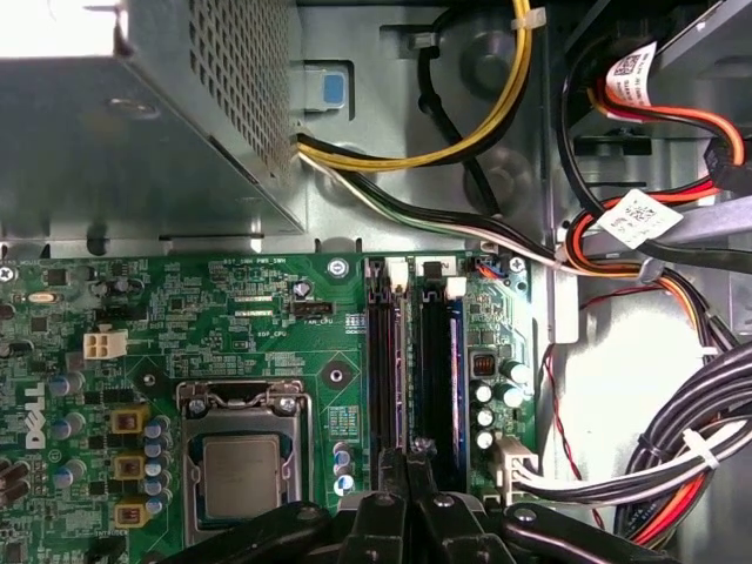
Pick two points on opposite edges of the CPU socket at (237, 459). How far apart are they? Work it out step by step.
Actual size ≈ 5.1 cm
Edge pixels: (182, 463), (312, 455)
Size in pixels = sqrt((312 - 182)^2 + (463 - 455)^2) = 130 px
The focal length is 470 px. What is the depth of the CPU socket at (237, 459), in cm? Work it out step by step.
Distance = focal length * actual size / size in pixels = 470 * 5.1 / 130 = 18.4 cm
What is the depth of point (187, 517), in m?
0.182
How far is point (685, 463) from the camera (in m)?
0.137
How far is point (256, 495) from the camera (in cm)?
18.2
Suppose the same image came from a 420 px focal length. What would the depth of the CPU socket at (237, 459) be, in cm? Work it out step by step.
Distance = focal length * actual size / size in pixels = 420 * 5.1 / 130 = 16.5 cm
